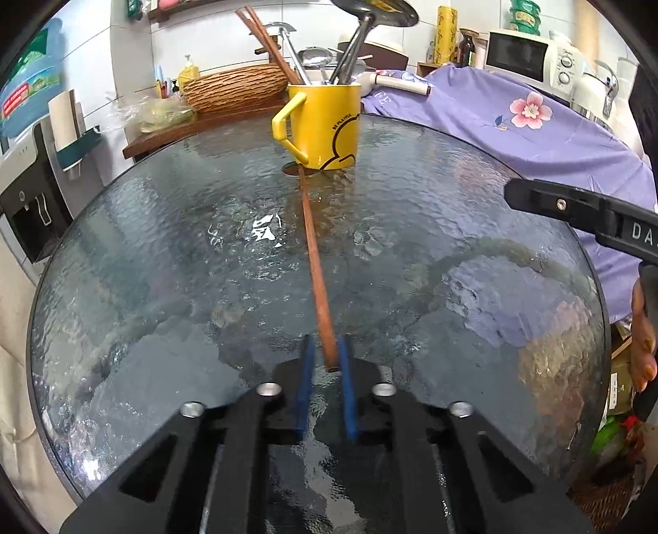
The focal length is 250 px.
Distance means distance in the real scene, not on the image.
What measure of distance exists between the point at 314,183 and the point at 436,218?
0.131 metres

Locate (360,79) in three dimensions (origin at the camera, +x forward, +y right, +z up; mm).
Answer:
(608, 99, 619)

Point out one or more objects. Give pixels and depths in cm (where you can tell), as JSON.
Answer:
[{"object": "yellow mug", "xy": [325, 122], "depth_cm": 23.3}, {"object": "brown chopstick", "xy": [314, 263], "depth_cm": 17.3}, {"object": "glass table", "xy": [163, 247]}]

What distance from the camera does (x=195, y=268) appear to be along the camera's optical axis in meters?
0.172

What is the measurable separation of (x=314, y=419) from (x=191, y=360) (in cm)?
7.7

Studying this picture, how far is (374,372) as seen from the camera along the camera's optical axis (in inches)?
3.62

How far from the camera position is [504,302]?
0.502 feet

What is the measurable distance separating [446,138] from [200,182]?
467 mm

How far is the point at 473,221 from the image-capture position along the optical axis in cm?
21.9

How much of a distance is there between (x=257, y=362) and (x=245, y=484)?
8.8cm

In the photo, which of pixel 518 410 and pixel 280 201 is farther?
pixel 280 201

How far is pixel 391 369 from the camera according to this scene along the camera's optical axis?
124mm

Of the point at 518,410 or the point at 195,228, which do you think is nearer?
the point at 518,410

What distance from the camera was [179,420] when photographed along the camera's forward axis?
0.059 meters

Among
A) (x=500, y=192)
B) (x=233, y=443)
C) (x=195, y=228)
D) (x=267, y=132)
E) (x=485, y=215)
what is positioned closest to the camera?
(x=233, y=443)

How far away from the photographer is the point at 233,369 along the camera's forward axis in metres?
0.123

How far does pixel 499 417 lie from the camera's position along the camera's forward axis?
0.326 ft

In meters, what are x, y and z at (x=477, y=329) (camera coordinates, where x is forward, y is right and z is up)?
(0.139, 0.095, -0.034)
